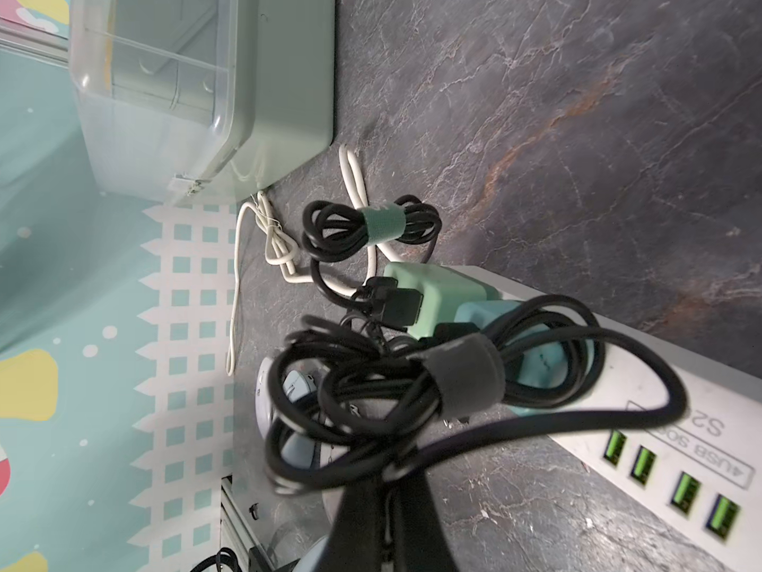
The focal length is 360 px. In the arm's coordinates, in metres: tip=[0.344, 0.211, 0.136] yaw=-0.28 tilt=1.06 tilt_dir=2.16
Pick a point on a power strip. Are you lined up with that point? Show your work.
Power strip: pixel (731, 474)
Spot straight below the gripper: (598, 400)
Offset right in the image ≈ 0.051 m
Offset up in the image ≈ -0.007 m
Image right, in the arm's axes = (cos(yaw), sin(yaw)) = (cos(-0.28), sin(-0.28)) = (0.961, -0.276)
Image up, in the arm's axes = (-sin(yaw), cos(yaw)) = (0.276, 0.961)
Move = offset right × image right + offset up × image up = 0.051 × (0.961, -0.276) + (-0.007) × (0.276, 0.961) = (0.047, -0.021) m
New position = tip + move = (0.344, 0.211) + (0.047, -0.021) = (0.391, 0.190) m
Distance to move = √(0.047² + (-0.021)²) = 0.051 m
Lined up (within 0.02 m)? 0.051 ≥ 0.02, so no
